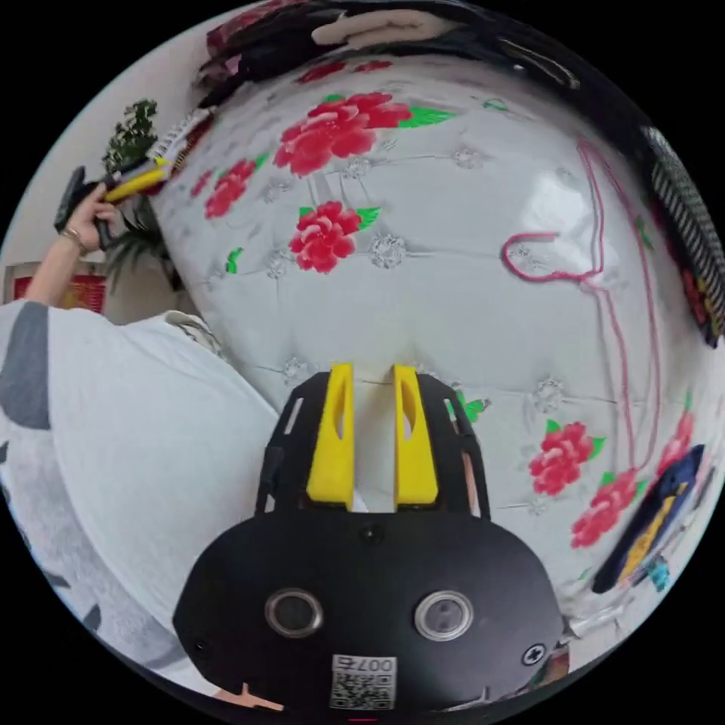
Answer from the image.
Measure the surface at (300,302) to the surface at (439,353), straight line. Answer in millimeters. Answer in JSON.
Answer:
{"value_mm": 89}
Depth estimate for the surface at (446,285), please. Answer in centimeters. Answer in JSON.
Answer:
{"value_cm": 10.4}
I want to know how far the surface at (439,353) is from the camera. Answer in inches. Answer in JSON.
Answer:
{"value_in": 4.2}
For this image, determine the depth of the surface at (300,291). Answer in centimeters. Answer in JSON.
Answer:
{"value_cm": 12.8}
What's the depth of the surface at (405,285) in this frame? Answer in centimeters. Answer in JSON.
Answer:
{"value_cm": 11.0}
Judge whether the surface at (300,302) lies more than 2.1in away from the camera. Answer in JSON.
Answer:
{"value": true}
